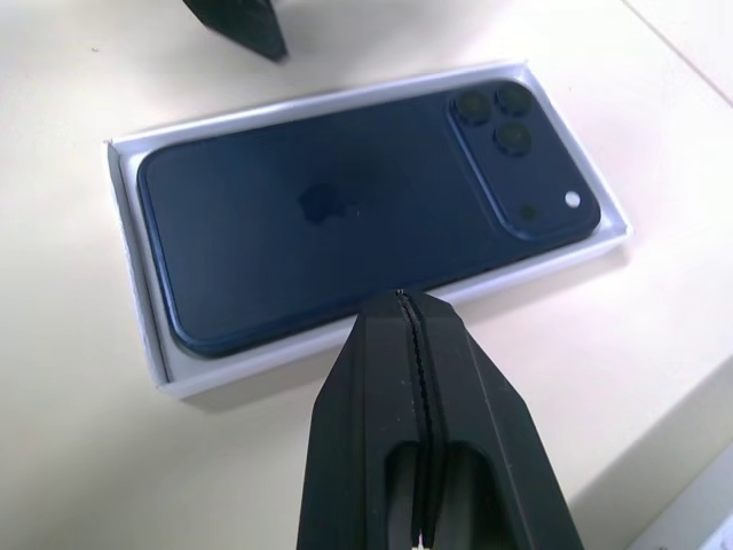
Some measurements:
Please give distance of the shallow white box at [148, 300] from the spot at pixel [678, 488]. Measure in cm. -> ~17.9 cm.
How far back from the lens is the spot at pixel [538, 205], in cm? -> ~17.1 cm.
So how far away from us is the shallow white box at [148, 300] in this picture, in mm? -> ~144 mm.
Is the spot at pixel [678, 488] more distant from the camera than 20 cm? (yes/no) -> No.
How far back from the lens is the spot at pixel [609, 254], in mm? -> ~170 mm.
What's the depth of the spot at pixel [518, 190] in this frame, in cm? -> ~17.2 cm.
